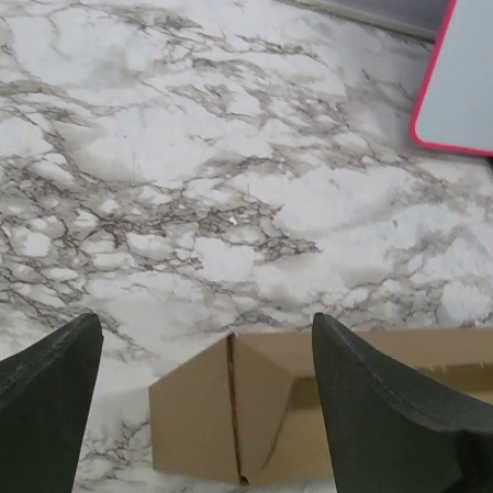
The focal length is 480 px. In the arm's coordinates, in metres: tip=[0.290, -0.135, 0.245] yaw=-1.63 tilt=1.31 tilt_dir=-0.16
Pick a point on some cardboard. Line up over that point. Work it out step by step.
Cardboard: at (235, 406)
Going straight down, the gripper lands at: (111, 411)
Gap right in the image ≈ 0.029 m
Gap up in the image ≈ -0.018 m
Image right, in the arm's axes = (cos(yaw), sin(yaw)) = (cos(-1.63), sin(-1.63)) = (-0.059, -0.998)
Image up, in the arm's axes = (-sin(yaw), cos(yaw)) = (0.998, -0.059)
Move = gap right * image right + gap up * image up = 0.029 * (-0.059, -0.998) + (-0.018) * (0.998, -0.059) = (-0.020, -0.028) m
Goal = tip + move = (0.290, -0.135) + (-0.020, -0.028) = (0.270, -0.163) m
Distance to move = sqrt((-0.020)^2 + (-0.028)^2) = 0.034 m
Lined up before moving (within 0.02 m)? 0.034 >= 0.02, so no
